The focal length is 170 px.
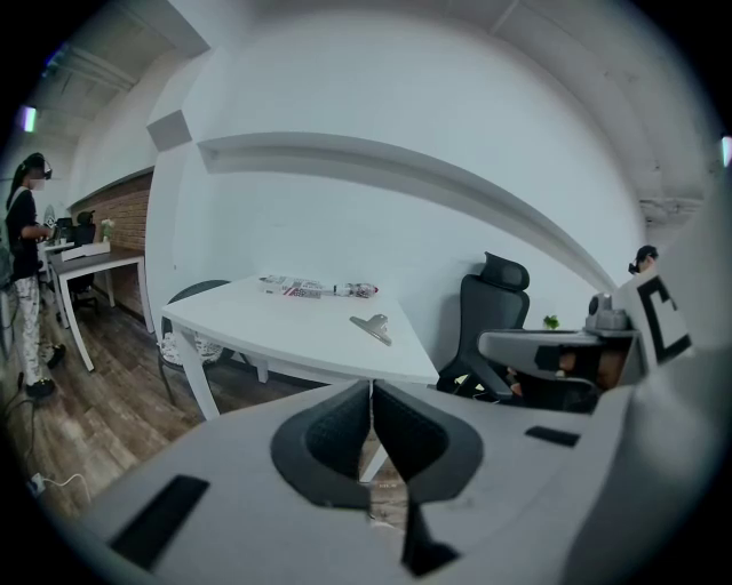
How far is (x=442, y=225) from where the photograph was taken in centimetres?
85.5

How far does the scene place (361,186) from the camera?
799 mm

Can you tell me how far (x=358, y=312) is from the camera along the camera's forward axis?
0.67 m

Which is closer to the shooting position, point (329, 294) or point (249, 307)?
point (249, 307)

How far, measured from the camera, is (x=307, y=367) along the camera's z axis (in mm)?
365

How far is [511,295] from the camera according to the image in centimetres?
82.5

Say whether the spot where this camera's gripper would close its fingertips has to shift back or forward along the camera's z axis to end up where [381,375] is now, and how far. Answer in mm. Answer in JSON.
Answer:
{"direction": "forward", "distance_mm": 254}

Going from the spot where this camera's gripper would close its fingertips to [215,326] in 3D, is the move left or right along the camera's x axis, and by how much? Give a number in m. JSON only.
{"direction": "left", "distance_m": 0.398}

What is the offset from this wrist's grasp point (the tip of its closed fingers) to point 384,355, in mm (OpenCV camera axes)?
(37, 109, 314)

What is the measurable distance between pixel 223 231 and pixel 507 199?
165.4 centimetres

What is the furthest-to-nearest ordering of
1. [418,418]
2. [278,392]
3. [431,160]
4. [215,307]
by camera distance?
[278,392] → [431,160] → [215,307] → [418,418]

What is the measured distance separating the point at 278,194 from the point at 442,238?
2.997ft

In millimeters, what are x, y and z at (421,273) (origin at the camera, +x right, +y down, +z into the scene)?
(297, -104, 921)

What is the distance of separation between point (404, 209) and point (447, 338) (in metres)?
0.82

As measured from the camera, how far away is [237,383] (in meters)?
0.94

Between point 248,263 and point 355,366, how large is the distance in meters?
0.90

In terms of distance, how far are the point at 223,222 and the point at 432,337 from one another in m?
1.46

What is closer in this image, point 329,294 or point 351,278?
point 329,294

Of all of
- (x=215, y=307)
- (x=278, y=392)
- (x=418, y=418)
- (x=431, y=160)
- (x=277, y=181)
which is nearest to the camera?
(x=418, y=418)

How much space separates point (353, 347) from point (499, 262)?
88.1 cm

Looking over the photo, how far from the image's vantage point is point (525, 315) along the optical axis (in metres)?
0.82

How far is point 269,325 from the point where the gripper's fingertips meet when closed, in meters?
0.43

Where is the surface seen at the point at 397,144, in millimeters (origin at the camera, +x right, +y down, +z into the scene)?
(131, -650, 613)

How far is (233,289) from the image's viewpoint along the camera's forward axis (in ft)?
1.97

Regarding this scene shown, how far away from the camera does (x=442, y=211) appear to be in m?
0.84

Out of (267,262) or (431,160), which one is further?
(267,262)

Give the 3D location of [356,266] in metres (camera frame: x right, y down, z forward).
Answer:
(-0.059, -0.137, 0.903)
